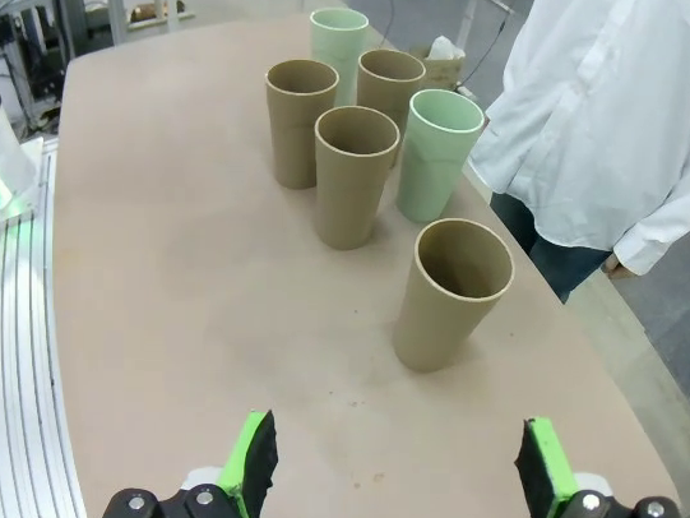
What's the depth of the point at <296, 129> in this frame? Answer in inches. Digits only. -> 21.1
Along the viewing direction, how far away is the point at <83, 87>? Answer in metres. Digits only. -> 0.769
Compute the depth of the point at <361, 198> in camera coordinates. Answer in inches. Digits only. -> 19.3
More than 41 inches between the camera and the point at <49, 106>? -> Yes.
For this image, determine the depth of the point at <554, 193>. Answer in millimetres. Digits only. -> 739
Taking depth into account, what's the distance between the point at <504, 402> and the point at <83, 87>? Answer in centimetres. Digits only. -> 91.4
